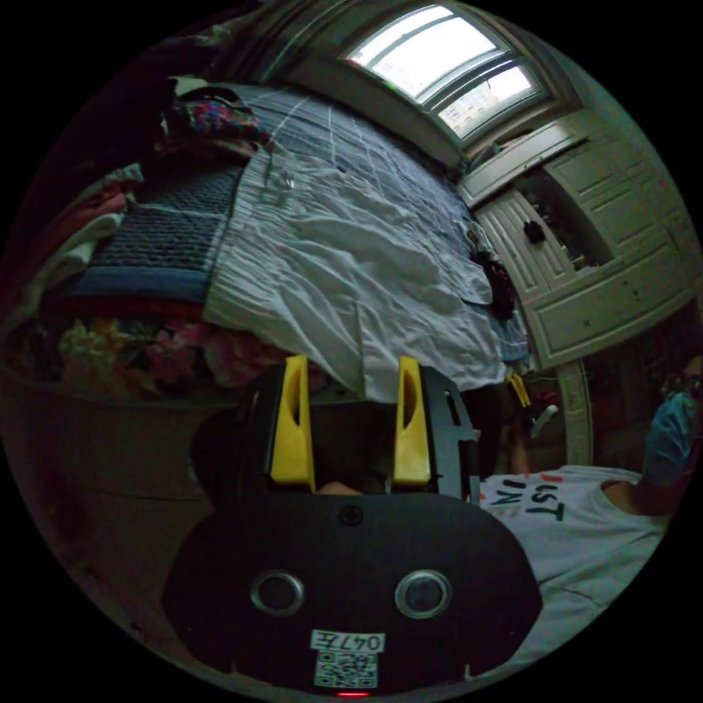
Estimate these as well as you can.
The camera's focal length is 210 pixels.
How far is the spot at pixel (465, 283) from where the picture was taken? Around 29.3 inches.
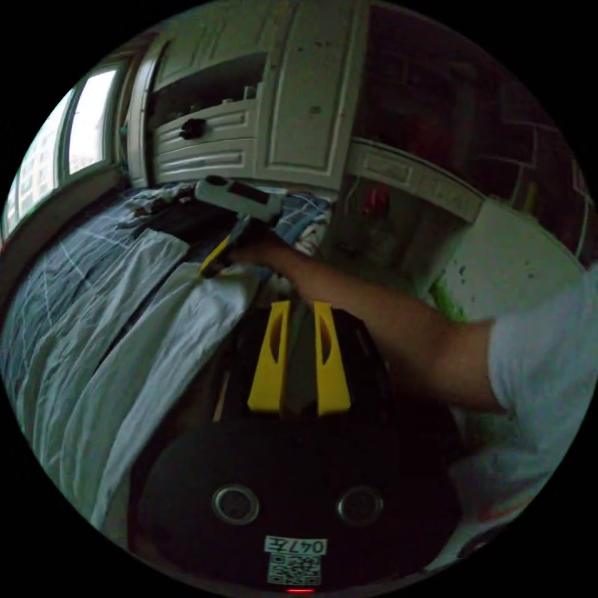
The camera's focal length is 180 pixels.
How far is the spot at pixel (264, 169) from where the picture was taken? Around 33.4 inches.
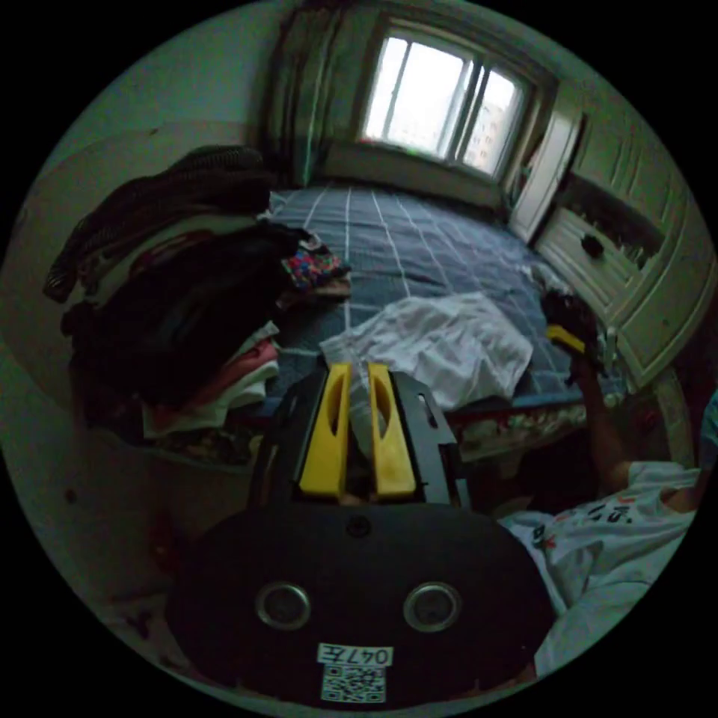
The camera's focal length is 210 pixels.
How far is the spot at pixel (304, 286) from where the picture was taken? Around 17.6 inches.
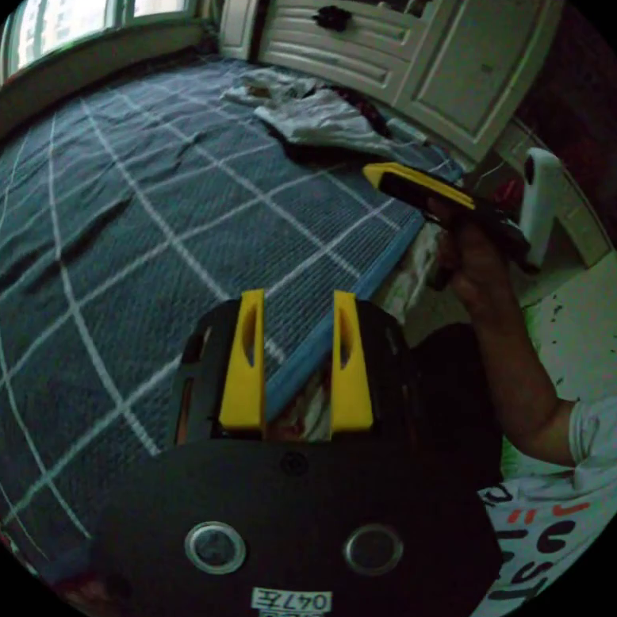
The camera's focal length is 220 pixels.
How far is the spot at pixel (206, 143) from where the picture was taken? Around 18.1 inches.
